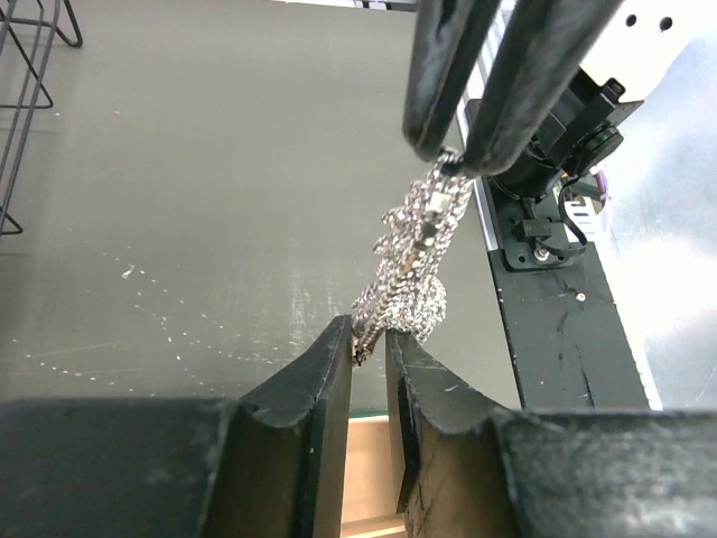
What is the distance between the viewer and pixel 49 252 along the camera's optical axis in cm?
33.9

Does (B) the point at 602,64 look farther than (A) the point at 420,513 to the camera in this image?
Yes

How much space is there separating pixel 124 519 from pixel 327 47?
0.516 metres

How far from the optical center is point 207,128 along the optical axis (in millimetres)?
409

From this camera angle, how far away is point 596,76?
0.294 m

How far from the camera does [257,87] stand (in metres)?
0.437

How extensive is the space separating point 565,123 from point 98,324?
1.239 feet

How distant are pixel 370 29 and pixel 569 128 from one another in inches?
11.31

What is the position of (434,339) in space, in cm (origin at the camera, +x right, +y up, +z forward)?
(5.9, -5.8, 36.9)

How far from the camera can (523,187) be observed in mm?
408

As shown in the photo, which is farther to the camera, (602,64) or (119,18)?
(119,18)

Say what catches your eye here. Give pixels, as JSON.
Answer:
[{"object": "fine silver chain necklace", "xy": [413, 263]}]

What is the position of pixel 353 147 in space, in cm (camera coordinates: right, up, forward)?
(-1.1, 12.0, 43.0)

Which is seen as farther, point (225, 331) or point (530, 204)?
point (530, 204)

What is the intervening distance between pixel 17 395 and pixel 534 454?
375 mm

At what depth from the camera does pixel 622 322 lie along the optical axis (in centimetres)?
40.3

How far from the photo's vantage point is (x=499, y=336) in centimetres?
38.0

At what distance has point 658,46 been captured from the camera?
27.0 cm
